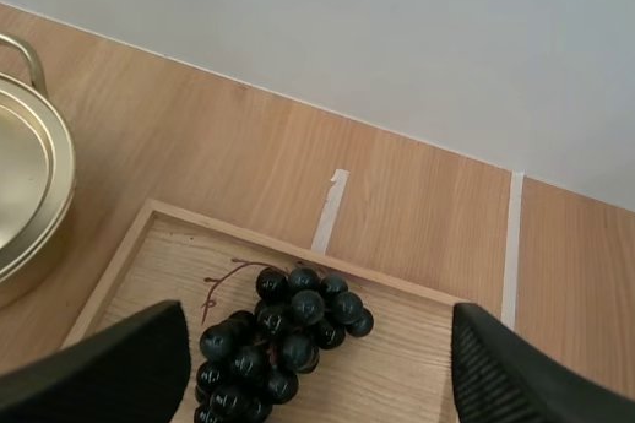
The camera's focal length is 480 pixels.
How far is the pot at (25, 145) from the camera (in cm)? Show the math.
True span ≈ 16.4 cm
Opposite edges: (26, 42), (26, 291)
Apparent span = 291 - 42 = 249 px
Distance = focal length × true span / apparent span = 480 × 16.4 / 249 = 31.6 cm
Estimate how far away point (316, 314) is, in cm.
28.9
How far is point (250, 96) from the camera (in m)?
0.442
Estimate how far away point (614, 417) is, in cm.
6.3
